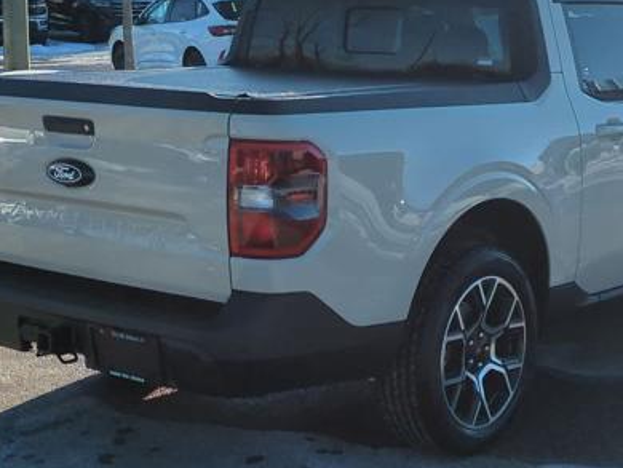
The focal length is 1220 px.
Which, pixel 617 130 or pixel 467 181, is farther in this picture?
pixel 617 130

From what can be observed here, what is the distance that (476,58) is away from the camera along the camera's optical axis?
492cm

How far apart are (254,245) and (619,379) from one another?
2348mm

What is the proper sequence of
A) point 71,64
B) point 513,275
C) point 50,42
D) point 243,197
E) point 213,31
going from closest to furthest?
point 243,197
point 513,275
point 213,31
point 71,64
point 50,42

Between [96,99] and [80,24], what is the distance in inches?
1007

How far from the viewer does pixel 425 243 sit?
4.10m

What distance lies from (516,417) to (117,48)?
14605mm

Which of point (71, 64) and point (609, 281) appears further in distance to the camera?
point (71, 64)

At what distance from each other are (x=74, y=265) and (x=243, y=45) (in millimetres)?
1956

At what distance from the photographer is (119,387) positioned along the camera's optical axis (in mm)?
5238

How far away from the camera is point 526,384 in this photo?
4.73 meters

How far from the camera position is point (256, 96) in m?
3.77

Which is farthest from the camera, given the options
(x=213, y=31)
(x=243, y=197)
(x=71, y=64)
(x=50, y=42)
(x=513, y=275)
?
(x=50, y=42)

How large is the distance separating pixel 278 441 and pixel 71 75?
5.11ft

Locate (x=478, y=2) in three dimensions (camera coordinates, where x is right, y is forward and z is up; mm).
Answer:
(687, 4993, 953)

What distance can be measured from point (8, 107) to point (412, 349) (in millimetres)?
1623

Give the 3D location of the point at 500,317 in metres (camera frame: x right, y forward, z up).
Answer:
(0.71, 4.56, -0.31)

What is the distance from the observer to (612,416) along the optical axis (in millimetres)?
4913

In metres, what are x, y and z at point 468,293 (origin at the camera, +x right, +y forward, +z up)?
(0.56, 4.35, -0.21)

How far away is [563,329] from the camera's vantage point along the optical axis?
6179 millimetres

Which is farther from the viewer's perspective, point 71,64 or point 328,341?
point 71,64

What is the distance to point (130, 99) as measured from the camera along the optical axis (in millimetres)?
3958

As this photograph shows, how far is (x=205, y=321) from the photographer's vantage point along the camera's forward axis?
12.4 feet
